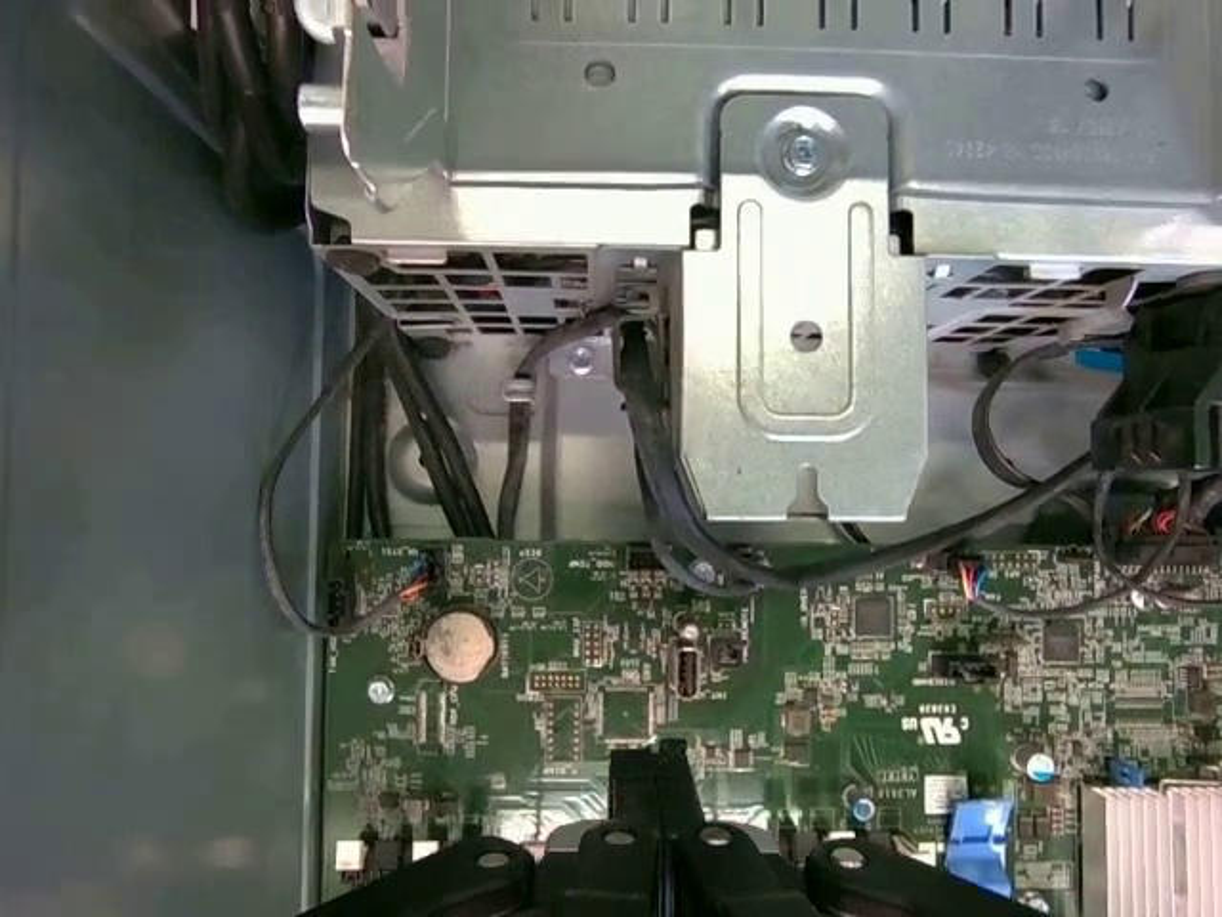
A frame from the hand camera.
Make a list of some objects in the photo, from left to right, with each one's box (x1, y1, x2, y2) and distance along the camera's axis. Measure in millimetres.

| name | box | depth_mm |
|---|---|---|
| green circuit board | [323, 543, 1222, 917] | 223 |
| silver screw | [367, 676, 395, 705] | 220 |
| black cable | [382, 331, 495, 539] | 236 |
| black cable | [496, 306, 630, 541] | 241 |
| silver screw | [569, 346, 594, 376] | 238 |
| black cable | [619, 325, 1088, 590] | 155 |
| silver metal bracket | [676, 94, 928, 522] | 149 |
| silver screw | [783, 132, 819, 178] | 148 |
| silver screw | [831, 846, 867, 869] | 100 |
| black cable | [970, 472, 1191, 621] | 215 |
| black cable | [972, 338, 1119, 520] | 217 |
| silver heat sink | [1081, 785, 1222, 917] | 217 |

